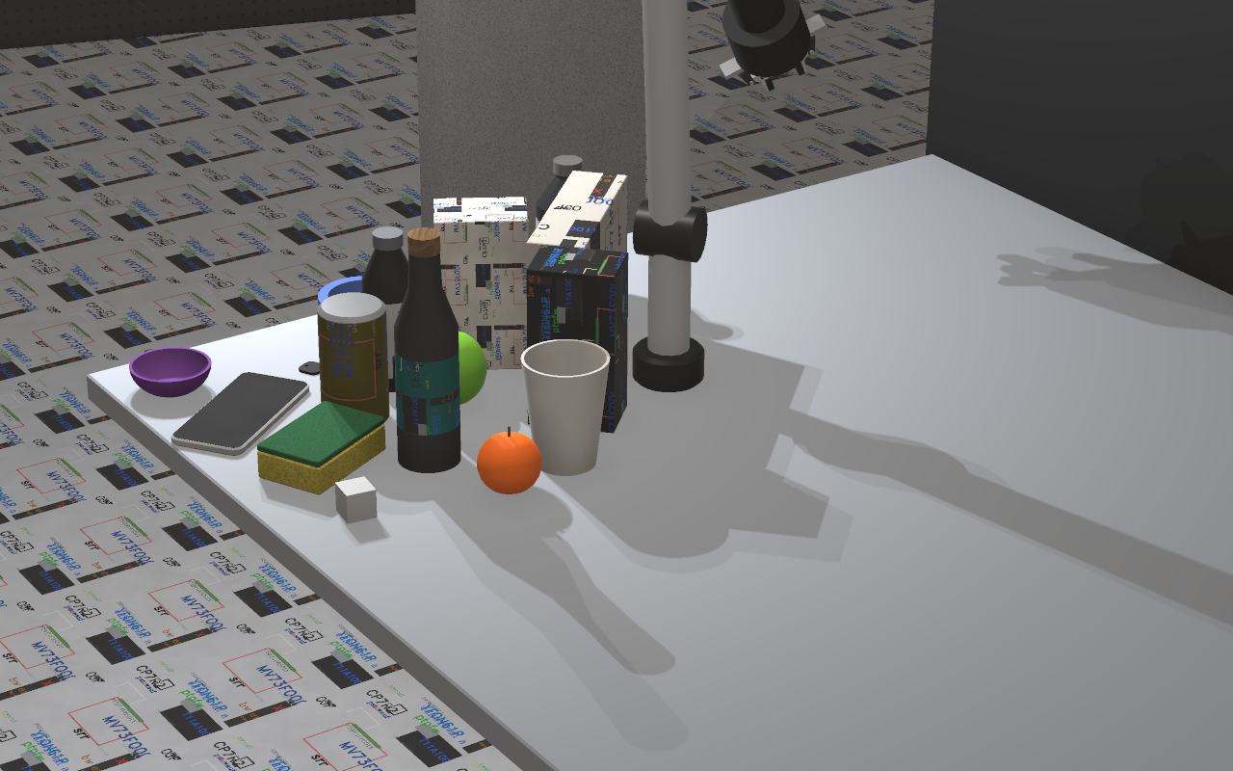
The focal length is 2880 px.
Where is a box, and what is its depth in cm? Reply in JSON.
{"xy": [486, 272], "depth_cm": 286.3}
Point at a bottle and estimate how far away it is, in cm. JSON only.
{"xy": [427, 363], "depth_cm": 265.7}
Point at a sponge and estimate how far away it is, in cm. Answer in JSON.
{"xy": [321, 447], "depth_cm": 267.6}
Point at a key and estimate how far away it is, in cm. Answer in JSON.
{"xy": [310, 368], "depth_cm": 290.4}
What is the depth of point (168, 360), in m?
2.888
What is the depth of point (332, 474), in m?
2.675
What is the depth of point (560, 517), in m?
2.631
